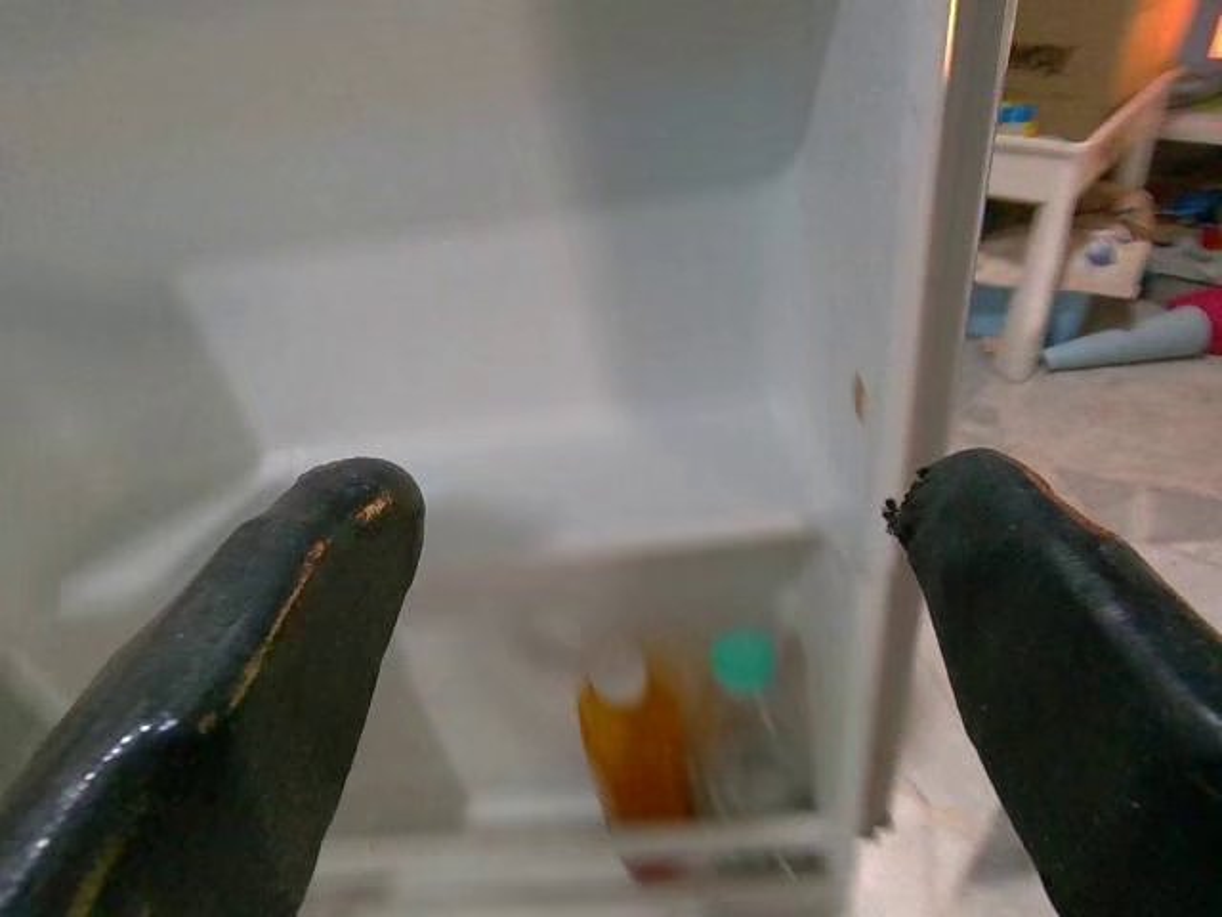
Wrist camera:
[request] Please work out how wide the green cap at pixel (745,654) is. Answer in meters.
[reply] The green cap at pixel (745,654): about 0.028 meters.
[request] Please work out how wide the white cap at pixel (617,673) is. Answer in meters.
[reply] The white cap at pixel (617,673): about 0.029 meters.
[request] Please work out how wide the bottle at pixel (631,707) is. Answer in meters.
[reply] The bottle at pixel (631,707): about 0.053 meters.
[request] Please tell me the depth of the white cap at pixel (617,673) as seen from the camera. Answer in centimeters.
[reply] 37.4 centimeters or so.
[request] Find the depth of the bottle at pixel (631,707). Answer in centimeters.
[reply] The bottle at pixel (631,707) sits about 38.2 centimeters away.
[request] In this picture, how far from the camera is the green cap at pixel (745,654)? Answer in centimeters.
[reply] 34.1 centimeters.
